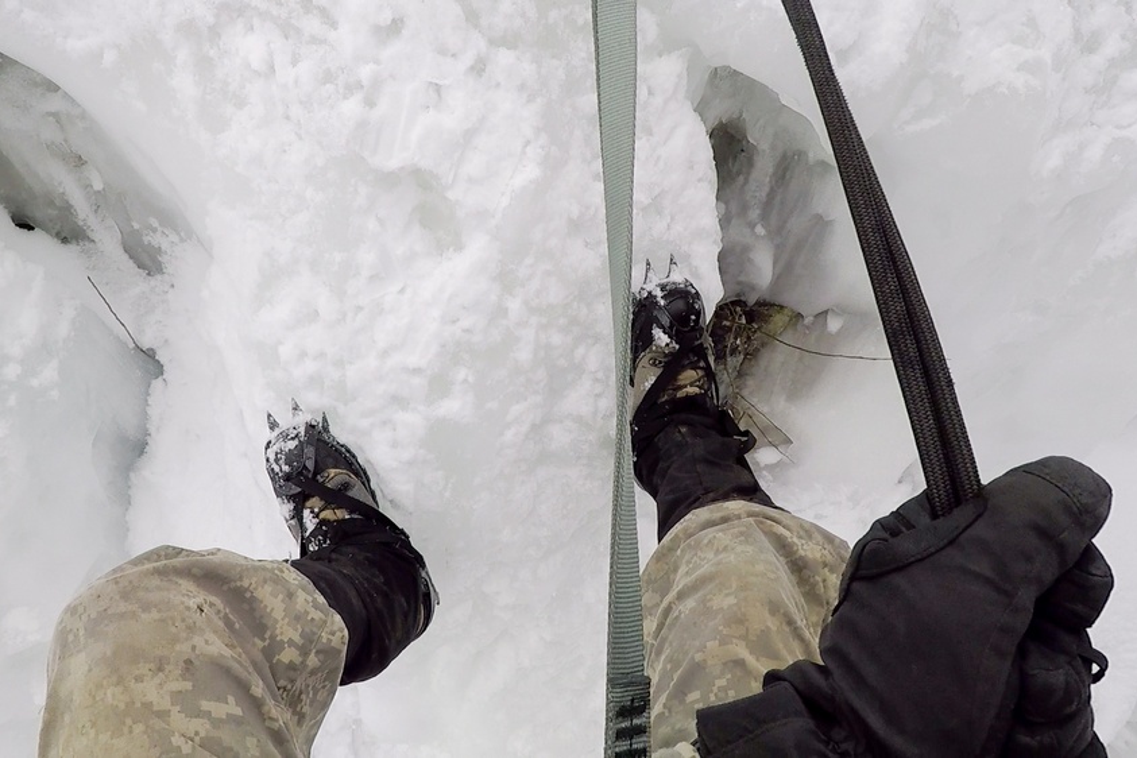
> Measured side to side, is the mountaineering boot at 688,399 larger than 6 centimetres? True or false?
True.
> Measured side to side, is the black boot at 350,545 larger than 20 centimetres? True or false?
False.
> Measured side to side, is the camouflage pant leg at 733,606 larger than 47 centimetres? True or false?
False.
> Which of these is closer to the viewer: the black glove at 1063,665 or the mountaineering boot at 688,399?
The black glove.
